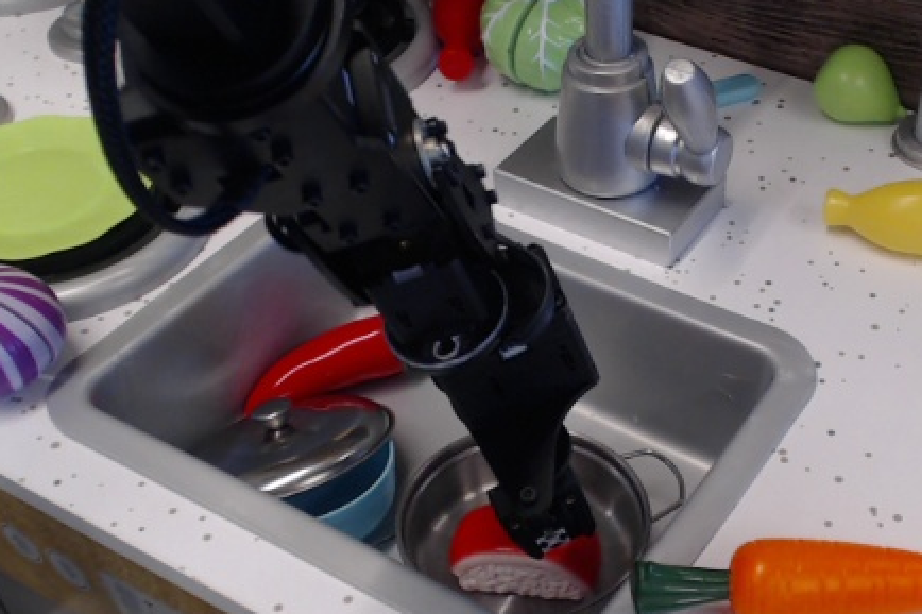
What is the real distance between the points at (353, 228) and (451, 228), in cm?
3.7
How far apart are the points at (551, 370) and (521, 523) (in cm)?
5.3
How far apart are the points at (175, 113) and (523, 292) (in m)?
0.145
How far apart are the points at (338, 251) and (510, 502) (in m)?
0.102
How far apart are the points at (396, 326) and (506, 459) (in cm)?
6.2
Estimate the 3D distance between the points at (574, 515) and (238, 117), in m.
0.206
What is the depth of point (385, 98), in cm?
31.0
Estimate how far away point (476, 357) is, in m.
0.383
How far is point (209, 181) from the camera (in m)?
0.293
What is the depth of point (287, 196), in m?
0.308
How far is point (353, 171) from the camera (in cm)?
30.4
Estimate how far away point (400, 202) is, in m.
0.324
